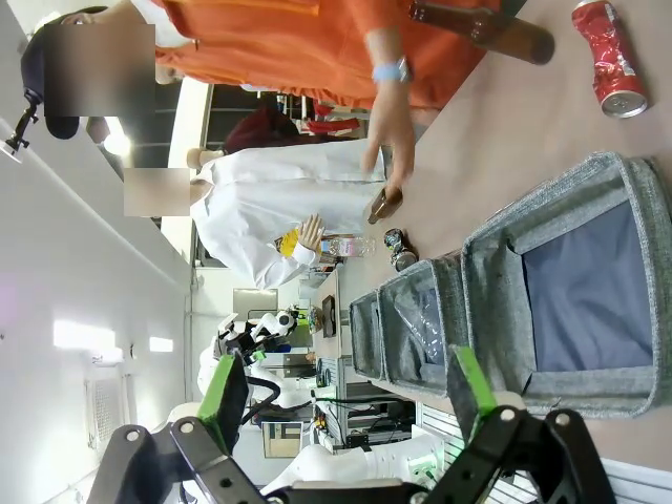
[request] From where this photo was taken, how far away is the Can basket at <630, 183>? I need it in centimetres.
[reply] About 22.7 cm from the camera.
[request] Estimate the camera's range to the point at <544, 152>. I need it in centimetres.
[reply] Roughly 42.9 cm from the viewpoint.
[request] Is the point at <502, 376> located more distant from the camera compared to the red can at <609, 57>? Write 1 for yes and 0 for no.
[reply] 1
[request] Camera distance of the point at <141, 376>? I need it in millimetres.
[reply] About 3341 mm.
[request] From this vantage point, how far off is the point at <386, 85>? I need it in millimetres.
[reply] Roughly 499 mm.
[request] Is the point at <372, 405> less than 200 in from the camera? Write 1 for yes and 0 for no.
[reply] 1
